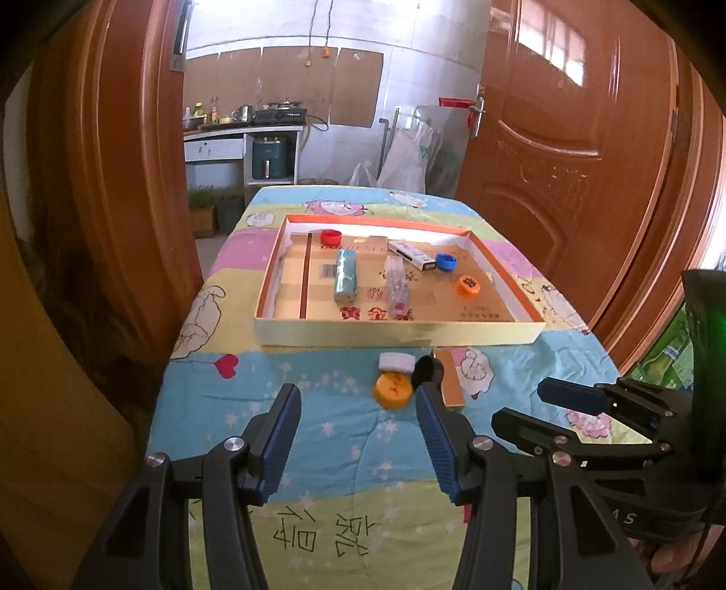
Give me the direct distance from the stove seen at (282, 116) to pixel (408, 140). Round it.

29 inches.

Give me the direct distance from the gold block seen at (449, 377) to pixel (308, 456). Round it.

5 inches.

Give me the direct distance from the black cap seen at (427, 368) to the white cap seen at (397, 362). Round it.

1 inch.

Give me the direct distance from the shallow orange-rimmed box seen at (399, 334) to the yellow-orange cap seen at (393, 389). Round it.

2 inches.

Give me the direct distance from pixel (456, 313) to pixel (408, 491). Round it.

8 inches.

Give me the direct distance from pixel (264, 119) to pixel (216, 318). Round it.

61 inches.

